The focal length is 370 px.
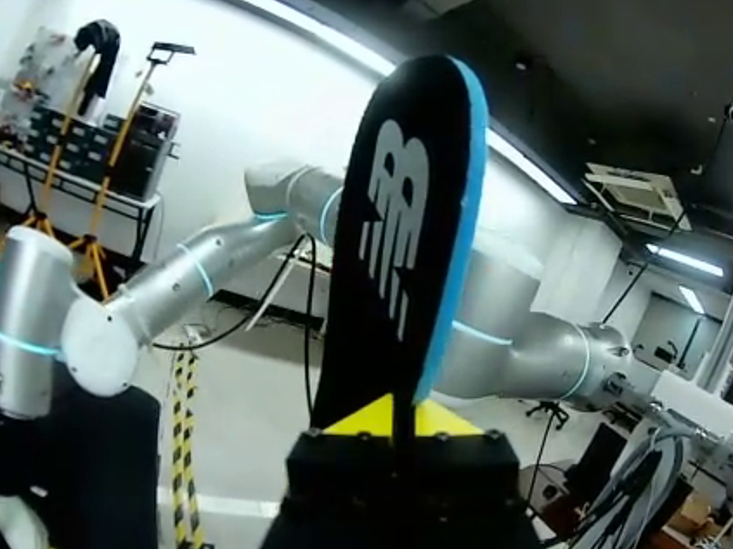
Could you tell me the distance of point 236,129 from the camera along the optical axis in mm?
2777

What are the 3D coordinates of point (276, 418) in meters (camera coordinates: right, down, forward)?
(-0.549, 0.854, 2.017)

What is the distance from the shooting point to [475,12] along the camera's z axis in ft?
8.686

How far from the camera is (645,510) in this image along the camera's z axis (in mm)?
347

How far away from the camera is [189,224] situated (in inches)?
114.16

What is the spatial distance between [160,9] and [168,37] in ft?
1.069

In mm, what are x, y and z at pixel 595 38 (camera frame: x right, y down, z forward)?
(1925, -2052, 2197)

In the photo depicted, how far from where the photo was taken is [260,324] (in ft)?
10.398

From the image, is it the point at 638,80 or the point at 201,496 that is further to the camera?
the point at 638,80

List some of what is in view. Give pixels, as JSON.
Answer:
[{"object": "logo", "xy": [395, 198]}]

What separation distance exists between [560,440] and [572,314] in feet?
6.303

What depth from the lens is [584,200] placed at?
3.995 m

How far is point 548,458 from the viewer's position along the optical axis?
271.8cm

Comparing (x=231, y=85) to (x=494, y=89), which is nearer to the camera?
(x=231, y=85)

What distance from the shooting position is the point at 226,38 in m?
2.474

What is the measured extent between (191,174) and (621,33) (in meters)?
3.787

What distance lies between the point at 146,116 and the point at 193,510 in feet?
8.437

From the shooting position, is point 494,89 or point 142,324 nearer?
point 142,324
